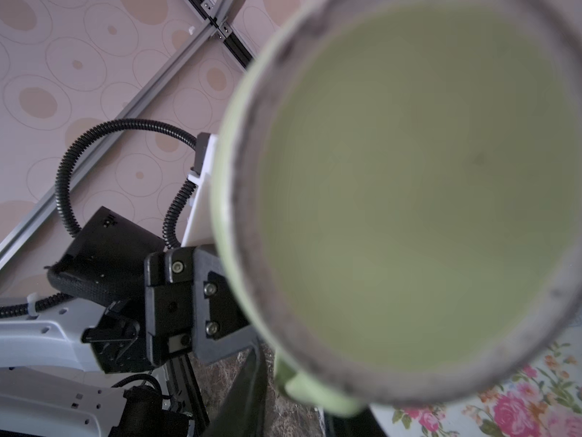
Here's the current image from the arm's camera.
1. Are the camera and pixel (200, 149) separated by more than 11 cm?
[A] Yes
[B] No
A
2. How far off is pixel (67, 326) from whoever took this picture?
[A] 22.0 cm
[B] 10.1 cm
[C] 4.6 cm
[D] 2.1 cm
A
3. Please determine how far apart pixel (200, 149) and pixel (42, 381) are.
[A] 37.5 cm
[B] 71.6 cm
A
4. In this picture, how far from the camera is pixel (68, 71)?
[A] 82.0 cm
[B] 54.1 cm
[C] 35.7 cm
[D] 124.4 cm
B
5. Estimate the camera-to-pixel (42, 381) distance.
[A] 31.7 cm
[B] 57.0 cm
A
